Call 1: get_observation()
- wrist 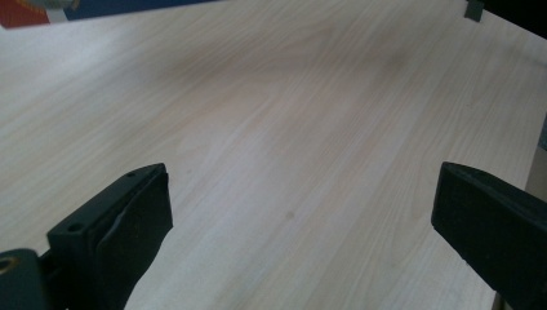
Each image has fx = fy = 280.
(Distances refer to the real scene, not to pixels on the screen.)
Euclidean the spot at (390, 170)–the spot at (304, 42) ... 6.4 inches
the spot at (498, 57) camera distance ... 13.0 inches
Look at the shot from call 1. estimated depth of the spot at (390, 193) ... 8.9 inches
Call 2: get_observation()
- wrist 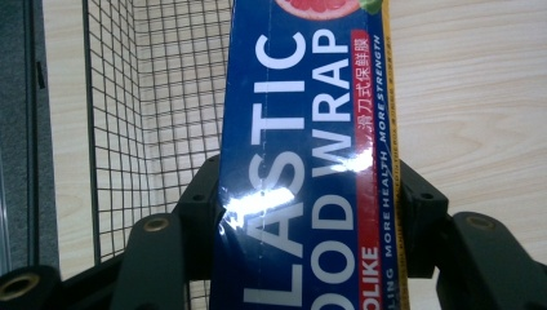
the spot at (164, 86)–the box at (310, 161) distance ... 8.5 inches
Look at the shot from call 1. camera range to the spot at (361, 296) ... 7.4 inches
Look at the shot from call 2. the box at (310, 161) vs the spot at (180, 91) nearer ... the box at (310, 161)
